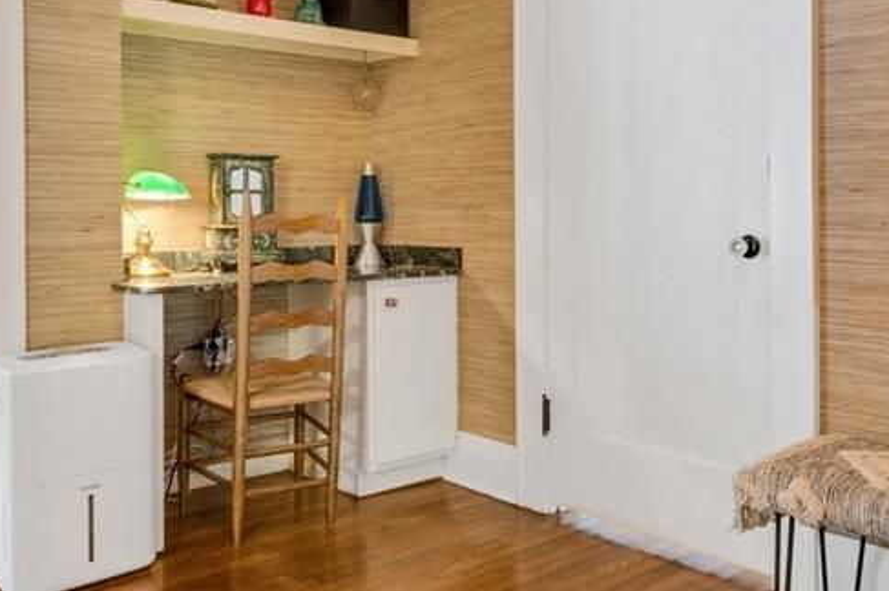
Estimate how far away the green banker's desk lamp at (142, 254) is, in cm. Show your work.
Opposite edges: (154, 170), (160, 278)
Physical span: about 38.9 cm
Apparent span = sqrt((160 - 154)^2 + (278 - 170)^2) = 108 px
Focal length: about 900 px
Distance from the camera = focal length * physical span / apparent span = 900 * 38.9 / 108 = 324.2 cm
